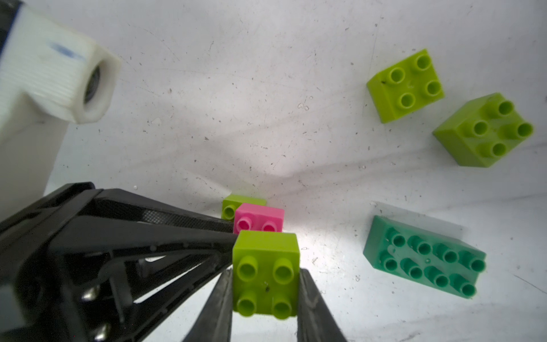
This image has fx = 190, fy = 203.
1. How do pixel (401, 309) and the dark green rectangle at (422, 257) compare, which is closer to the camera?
The dark green rectangle at (422, 257) is in front.
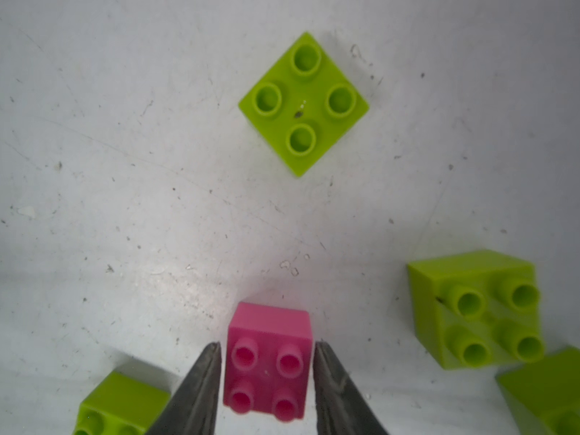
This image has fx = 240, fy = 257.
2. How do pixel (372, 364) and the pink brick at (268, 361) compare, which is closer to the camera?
The pink brick at (268, 361) is in front.
